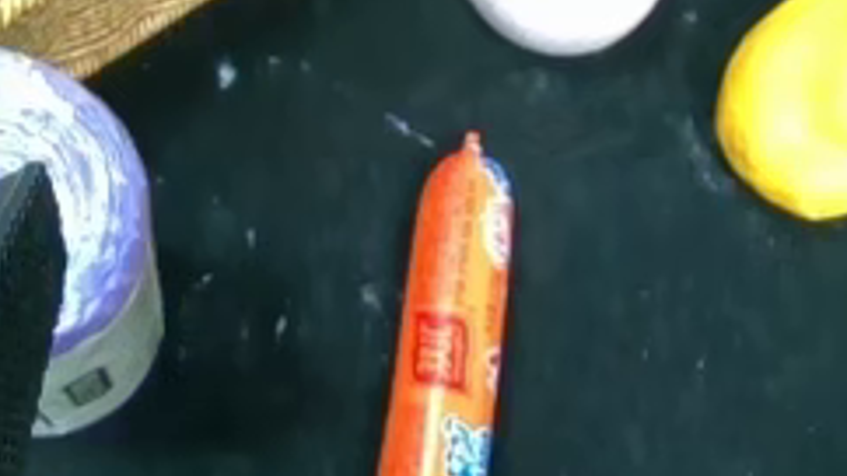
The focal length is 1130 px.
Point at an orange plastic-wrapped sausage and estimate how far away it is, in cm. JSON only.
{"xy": [460, 257], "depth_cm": 32.2}
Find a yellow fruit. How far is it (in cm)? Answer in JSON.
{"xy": [841, 75], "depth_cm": 32.5}
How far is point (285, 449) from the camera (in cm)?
32.3
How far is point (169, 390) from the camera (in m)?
0.321
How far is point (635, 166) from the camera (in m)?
0.371
